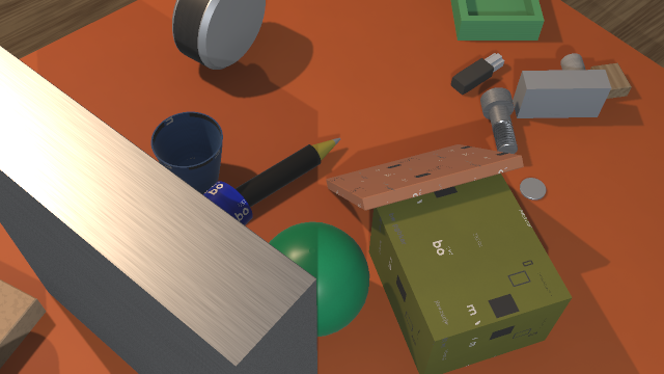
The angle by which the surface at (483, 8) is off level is 0°.
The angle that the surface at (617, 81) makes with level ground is 1°.
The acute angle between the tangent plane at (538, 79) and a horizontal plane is 0°.
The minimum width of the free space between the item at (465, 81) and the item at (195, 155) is 20.4 cm.
